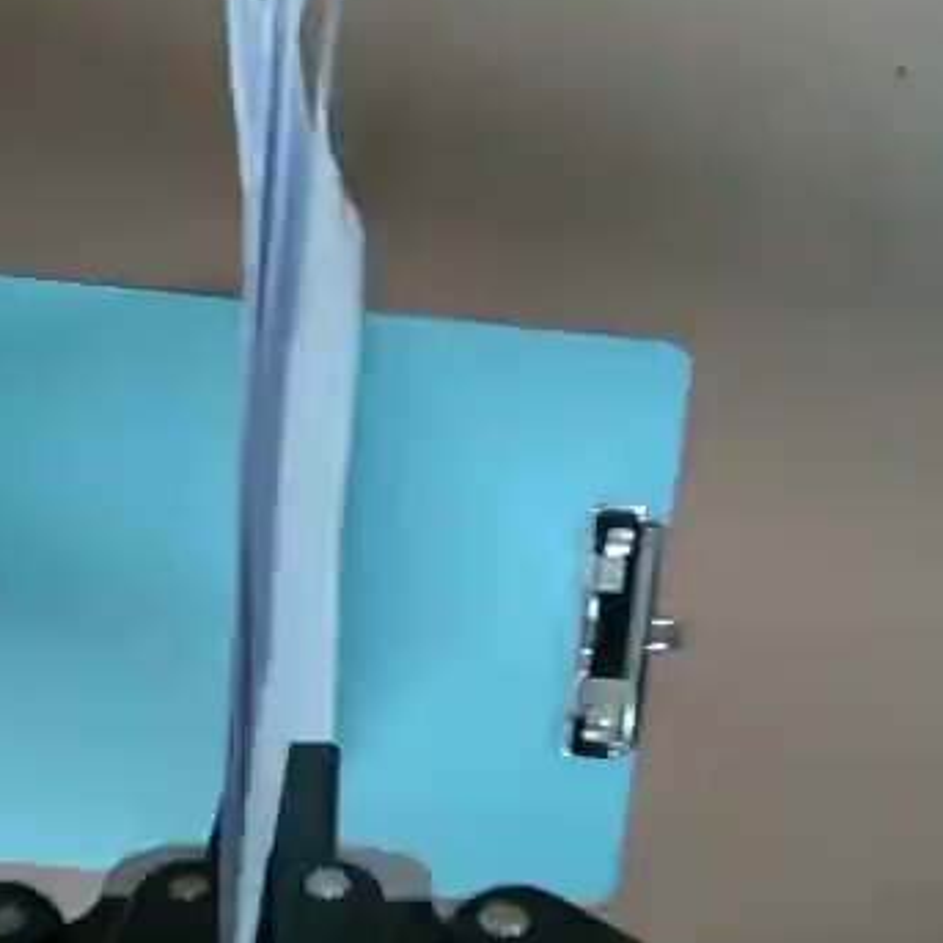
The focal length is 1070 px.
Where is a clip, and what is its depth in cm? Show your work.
Pixel: (622, 630)
Endpoints: (612, 758), (644, 510)
Size in pixels = √((644 − 612)² + (758 − 510)²) = 250 px
True size ≈ 9.8 cm
Depth = focal length × true size / size in pixels = 1070 × 9.8 / 250 = 41.9 cm
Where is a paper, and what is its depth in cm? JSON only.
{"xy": [303, 232], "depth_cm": 12.1}
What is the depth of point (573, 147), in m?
0.383
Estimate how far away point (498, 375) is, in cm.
39.1
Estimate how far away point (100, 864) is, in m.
0.410
